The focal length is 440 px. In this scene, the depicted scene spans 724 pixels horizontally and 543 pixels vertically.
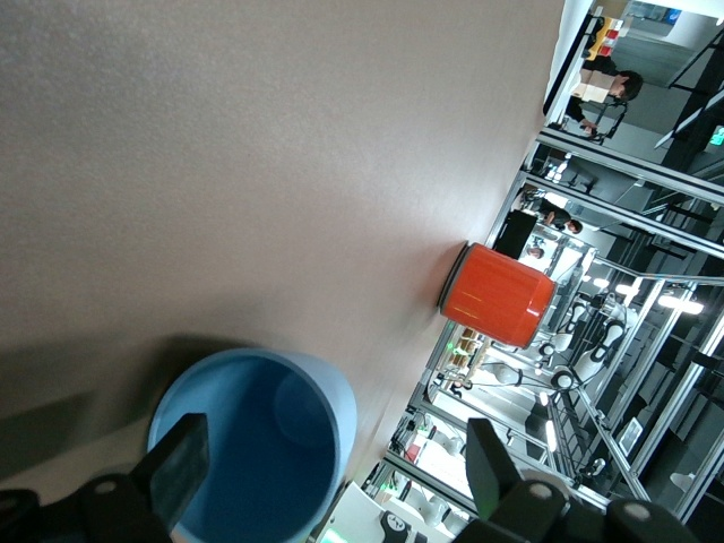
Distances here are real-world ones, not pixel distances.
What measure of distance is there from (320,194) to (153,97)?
11.8 centimetres

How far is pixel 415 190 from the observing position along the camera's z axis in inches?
15.75

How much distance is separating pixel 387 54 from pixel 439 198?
29.2 centimetres

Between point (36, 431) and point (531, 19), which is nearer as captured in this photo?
point (36, 431)

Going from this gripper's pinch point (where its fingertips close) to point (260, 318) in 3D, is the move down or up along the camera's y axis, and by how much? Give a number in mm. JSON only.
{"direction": "up", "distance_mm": 40}

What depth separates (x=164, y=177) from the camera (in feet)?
0.430

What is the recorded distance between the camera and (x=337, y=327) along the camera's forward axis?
1.186ft

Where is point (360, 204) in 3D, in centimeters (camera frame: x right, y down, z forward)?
(-0.3, -4.8, 29.0)

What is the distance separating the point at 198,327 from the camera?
181mm

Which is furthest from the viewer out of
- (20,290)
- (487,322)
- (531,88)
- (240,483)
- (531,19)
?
(487,322)

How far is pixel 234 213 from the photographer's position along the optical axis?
6.69 inches

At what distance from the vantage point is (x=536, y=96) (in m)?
0.992

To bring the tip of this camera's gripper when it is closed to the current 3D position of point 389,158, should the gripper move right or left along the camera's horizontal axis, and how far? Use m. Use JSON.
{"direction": "right", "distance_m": 0.027}

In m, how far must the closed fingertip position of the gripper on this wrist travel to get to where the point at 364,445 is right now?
0.795

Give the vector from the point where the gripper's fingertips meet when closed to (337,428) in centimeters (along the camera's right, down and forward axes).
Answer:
(-0.1, 0.0, 1.4)

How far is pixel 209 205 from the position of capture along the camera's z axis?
0.508 ft

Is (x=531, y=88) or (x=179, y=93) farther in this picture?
(x=531, y=88)

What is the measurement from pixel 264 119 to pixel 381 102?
0.354 feet

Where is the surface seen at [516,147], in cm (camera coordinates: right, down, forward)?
(36.8, -31.4, 106.6)

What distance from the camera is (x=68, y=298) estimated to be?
11.9 centimetres

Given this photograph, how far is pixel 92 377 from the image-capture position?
13.9 cm

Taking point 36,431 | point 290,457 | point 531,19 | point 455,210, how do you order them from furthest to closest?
point 455,210
point 531,19
point 290,457
point 36,431

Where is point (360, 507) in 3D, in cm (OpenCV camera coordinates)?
(-1.0, 45.0, 84.9)

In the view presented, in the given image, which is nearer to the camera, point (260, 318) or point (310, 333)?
point (260, 318)

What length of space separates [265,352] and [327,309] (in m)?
0.137

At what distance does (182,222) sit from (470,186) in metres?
0.588

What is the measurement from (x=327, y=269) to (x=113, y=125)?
185 millimetres
